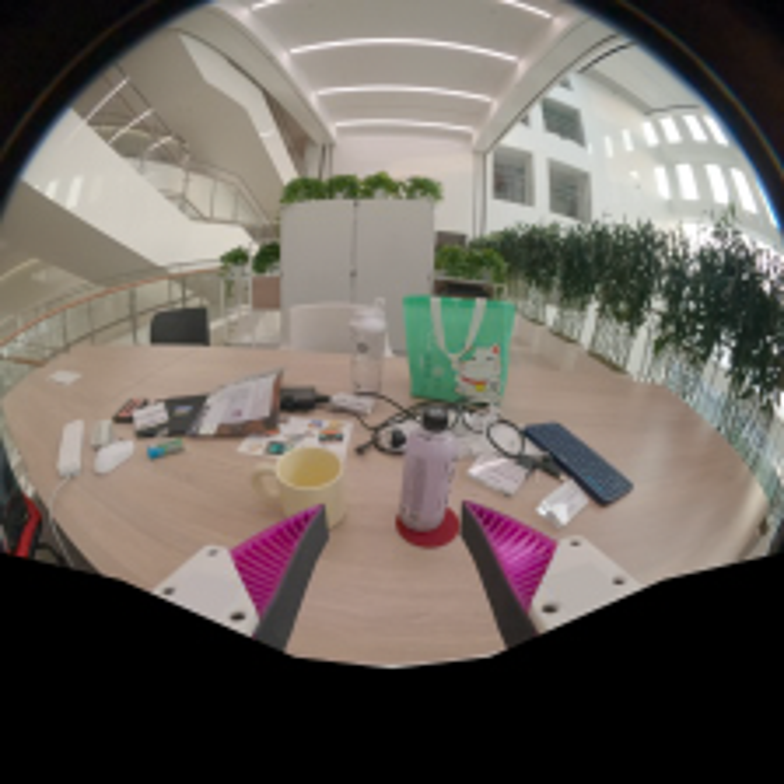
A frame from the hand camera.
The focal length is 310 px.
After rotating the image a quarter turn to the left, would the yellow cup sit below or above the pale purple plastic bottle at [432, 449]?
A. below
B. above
A.
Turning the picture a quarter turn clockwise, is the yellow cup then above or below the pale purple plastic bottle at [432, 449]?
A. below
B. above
B.
